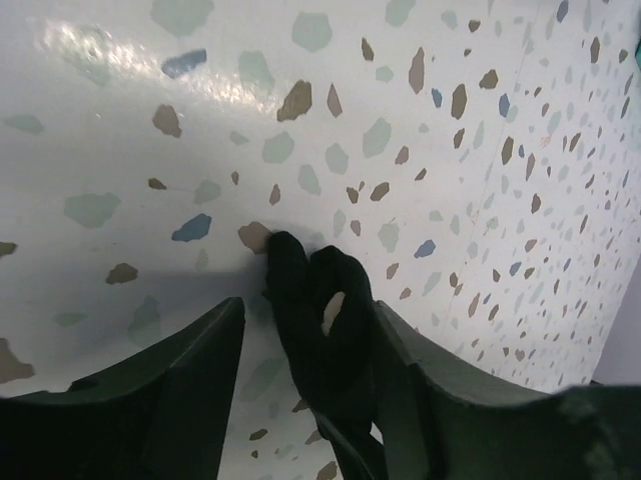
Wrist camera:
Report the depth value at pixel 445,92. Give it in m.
0.213 metres, roughly.

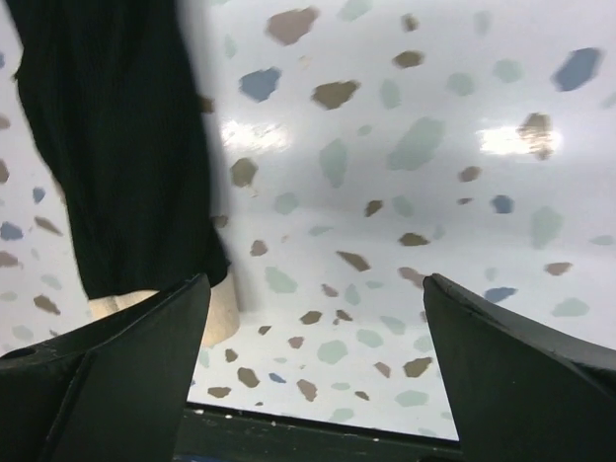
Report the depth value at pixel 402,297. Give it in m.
0.202 metres, roughly.

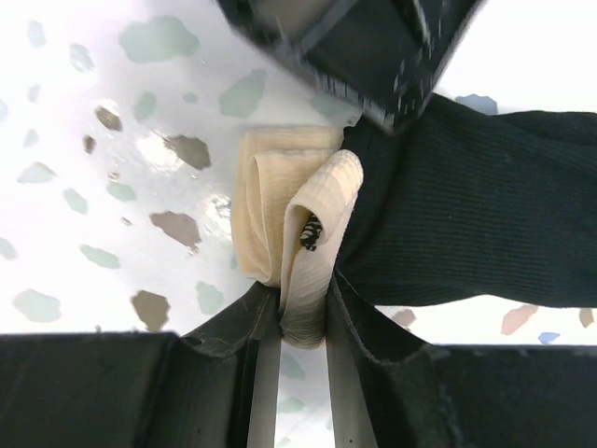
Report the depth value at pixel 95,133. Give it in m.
0.138 metres, roughly.

